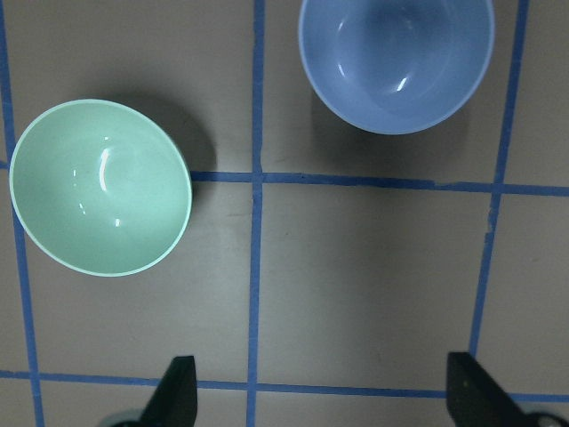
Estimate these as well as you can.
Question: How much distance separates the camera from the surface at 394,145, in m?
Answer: 0.38 m

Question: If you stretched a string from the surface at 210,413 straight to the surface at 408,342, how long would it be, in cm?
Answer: 23 cm

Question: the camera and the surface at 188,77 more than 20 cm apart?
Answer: Yes

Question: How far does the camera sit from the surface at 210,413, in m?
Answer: 0.46 m

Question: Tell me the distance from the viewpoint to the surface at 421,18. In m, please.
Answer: 0.34 m

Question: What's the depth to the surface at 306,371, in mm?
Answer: 443 mm

